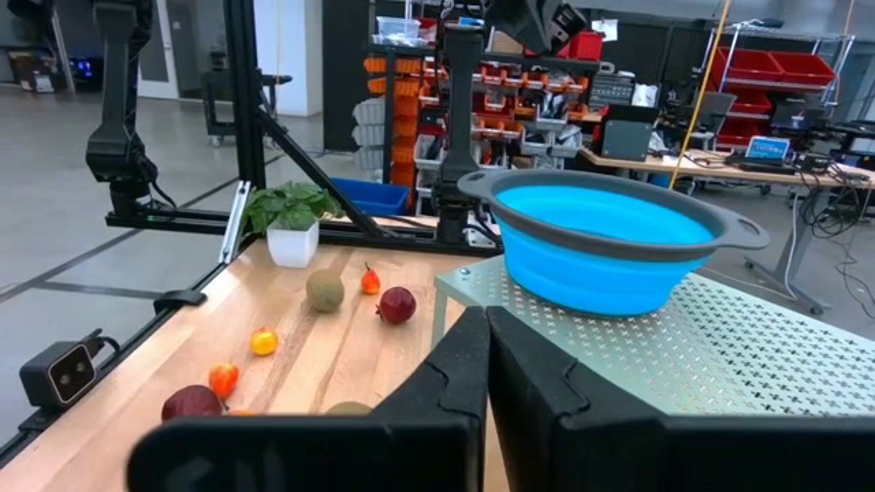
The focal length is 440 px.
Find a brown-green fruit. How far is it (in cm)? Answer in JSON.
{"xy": [323, 282], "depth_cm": 59.8}
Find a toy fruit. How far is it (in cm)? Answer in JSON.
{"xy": [397, 308], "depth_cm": 57.9}
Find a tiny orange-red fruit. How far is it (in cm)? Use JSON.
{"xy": [223, 373], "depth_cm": 44.4}
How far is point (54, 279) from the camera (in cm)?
221.6
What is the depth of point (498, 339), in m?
0.085
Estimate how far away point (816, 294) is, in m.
2.801
